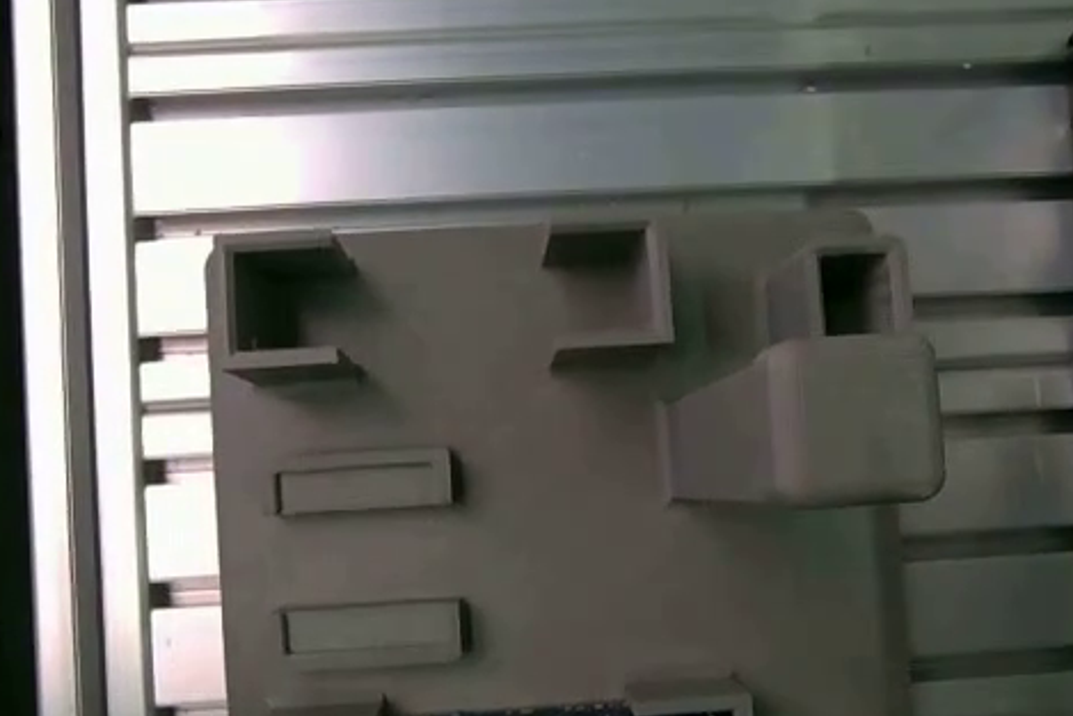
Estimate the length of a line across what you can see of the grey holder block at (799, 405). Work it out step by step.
Actual span ≈ 2.8 cm
Opposite edges: (796, 339), (806, 506)
Span in the image = sqrt((806 - 796)^2 + (506 - 339)^2) = 167 px
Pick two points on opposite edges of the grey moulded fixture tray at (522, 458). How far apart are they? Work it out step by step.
Actual span ≈ 21.5 cm
Opposite edges: (224, 566), (896, 536)
Span in the image = sqrt((896 - 224)^2 + (566 - 536)^2) = 673 px
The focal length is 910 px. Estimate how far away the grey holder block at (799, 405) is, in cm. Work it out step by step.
Distance = focal length * actual span / span in the image = 910 * 2.8 / 167 = 15.3 cm
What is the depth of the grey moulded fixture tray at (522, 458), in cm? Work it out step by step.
Distance = focal length * actual span / span in the image = 910 * 21.5 / 673 = 29.1 cm
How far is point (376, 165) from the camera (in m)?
0.297
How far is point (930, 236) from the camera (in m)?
0.302
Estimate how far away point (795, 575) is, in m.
0.290
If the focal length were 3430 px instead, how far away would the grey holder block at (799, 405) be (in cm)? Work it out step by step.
Distance = focal length * actual span / span in the image = 3430 * 2.8 / 167 = 57.5 cm
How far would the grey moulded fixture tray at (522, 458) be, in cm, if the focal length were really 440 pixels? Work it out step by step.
Distance = focal length * actual span / span in the image = 440 * 21.5 / 673 = 14.1 cm
